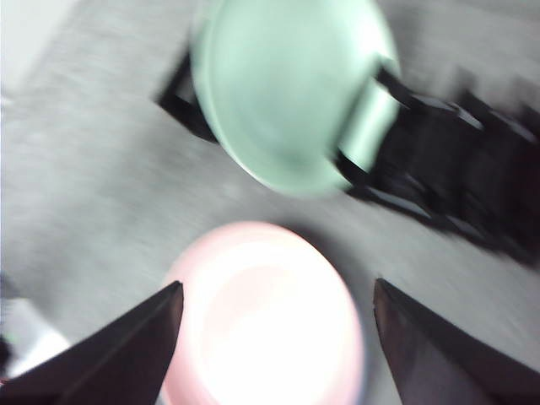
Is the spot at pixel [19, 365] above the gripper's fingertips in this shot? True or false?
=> false
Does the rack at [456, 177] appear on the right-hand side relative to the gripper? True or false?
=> true
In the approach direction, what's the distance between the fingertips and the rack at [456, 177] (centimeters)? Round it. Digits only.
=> 20
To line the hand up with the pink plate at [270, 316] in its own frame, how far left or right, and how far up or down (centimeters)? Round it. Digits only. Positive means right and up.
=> -1, -17
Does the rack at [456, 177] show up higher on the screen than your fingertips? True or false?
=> true
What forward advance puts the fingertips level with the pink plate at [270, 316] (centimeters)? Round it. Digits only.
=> 20
